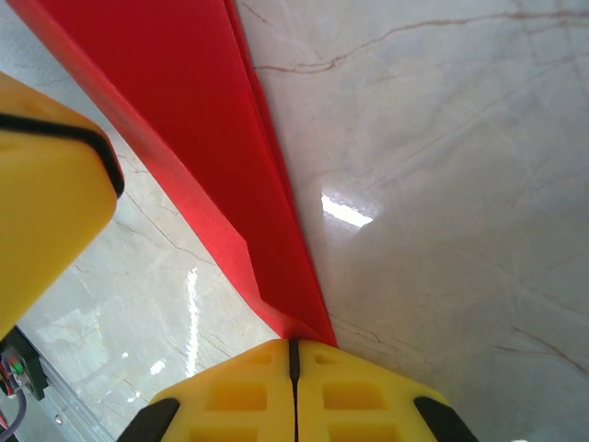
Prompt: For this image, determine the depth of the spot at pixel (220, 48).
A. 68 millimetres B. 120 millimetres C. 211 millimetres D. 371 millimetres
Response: A. 68 millimetres

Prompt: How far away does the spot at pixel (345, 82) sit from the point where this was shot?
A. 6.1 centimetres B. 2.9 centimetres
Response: A. 6.1 centimetres

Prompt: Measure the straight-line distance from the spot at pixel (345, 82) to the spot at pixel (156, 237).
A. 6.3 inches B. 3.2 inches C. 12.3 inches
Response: B. 3.2 inches

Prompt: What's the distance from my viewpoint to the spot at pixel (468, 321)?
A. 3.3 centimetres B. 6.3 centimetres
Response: B. 6.3 centimetres

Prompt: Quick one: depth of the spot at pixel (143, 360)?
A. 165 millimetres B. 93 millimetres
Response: A. 165 millimetres

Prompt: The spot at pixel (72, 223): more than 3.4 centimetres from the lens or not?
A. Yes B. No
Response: A. Yes

